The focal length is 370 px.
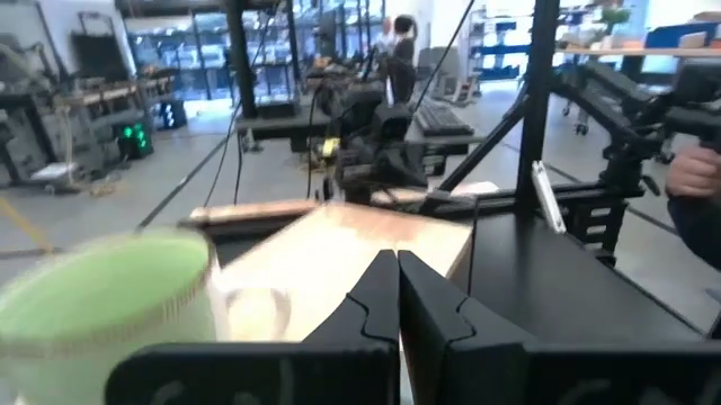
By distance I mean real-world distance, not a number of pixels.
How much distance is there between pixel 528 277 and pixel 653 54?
3.90 metres

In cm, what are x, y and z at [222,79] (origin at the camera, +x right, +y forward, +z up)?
(-197.4, 507.6, 177.9)

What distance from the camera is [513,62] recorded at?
16.572 ft

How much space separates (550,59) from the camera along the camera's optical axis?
66.2cm

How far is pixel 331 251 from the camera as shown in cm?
38.1

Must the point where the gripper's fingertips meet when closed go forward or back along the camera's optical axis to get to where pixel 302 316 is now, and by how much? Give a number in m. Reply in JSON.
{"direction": "forward", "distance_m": 0.177}

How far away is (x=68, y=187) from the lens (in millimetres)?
3817

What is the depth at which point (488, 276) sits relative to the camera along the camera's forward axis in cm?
57.5

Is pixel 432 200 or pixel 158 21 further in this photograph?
pixel 158 21

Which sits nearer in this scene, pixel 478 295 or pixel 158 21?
pixel 478 295

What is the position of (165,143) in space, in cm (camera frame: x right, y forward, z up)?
(-281.6, 513.9, 89.3)

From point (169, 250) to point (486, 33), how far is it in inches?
215.61

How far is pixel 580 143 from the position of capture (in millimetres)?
4215

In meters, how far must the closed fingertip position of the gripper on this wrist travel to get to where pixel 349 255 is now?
0.27

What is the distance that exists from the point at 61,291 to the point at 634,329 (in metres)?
0.56

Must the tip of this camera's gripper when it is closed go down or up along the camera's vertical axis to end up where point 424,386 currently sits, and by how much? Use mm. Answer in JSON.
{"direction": "down", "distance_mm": 19}

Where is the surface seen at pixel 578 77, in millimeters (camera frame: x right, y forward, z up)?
(510, 857, 307)

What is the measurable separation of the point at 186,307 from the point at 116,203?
155.09 inches

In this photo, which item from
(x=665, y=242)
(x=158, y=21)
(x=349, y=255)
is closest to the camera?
(x=349, y=255)

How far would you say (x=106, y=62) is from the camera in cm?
456.7

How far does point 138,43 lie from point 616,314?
580.8cm

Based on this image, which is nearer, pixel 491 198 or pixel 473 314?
pixel 473 314

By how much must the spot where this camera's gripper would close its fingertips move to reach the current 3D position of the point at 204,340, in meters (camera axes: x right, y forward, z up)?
(-0.081, 0.052, -0.041)

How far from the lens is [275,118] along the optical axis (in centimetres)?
123.3

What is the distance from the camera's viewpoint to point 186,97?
16.486ft

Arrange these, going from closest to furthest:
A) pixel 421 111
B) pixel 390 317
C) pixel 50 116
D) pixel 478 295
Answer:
1. pixel 390 317
2. pixel 478 295
3. pixel 421 111
4. pixel 50 116

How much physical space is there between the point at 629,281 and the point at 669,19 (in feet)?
15.36
